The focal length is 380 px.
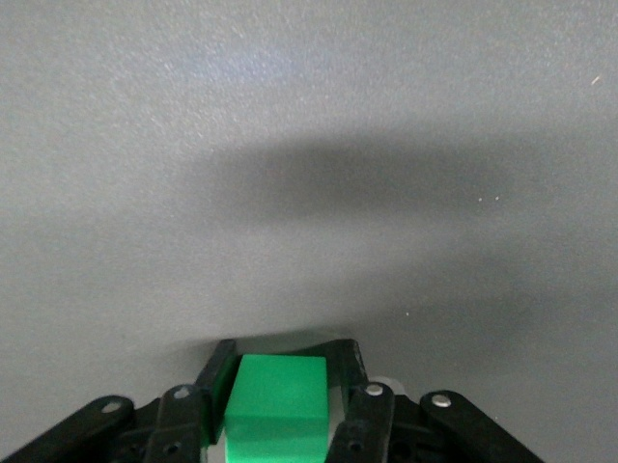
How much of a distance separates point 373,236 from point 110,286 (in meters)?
0.104

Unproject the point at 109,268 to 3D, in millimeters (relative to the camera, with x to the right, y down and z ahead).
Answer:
(-78, 13, 144)

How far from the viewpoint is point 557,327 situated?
0.484ft

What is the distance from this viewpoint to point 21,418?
162 millimetres

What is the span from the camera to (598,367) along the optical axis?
152 mm

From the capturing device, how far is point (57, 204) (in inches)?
5.40

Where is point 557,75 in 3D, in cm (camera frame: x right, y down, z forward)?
(8.2, -5.3, 12.4)

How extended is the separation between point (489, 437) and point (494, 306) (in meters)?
0.064

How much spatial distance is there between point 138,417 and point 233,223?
0.226 feet

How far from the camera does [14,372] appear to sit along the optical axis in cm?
15.6

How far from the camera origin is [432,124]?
0.128 m

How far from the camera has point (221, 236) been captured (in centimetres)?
14.0

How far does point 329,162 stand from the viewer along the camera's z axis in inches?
5.20

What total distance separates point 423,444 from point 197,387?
0.071m

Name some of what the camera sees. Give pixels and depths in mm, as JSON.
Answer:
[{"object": "green cube", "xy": [275, 402], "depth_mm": 127}]

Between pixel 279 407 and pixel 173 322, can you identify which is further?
pixel 173 322

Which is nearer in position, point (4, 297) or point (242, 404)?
point (242, 404)
